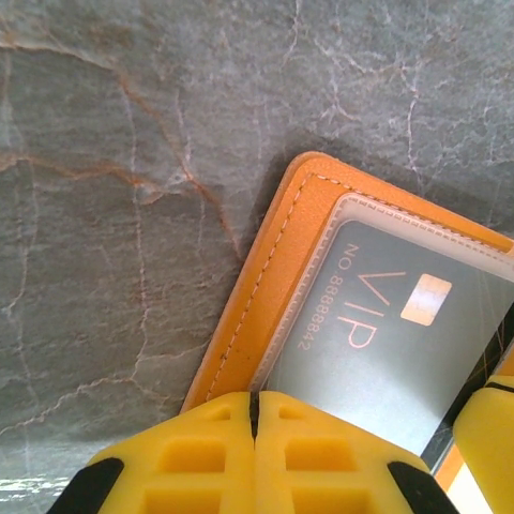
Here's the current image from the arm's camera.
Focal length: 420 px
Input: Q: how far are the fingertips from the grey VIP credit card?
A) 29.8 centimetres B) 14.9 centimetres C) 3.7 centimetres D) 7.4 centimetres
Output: C)
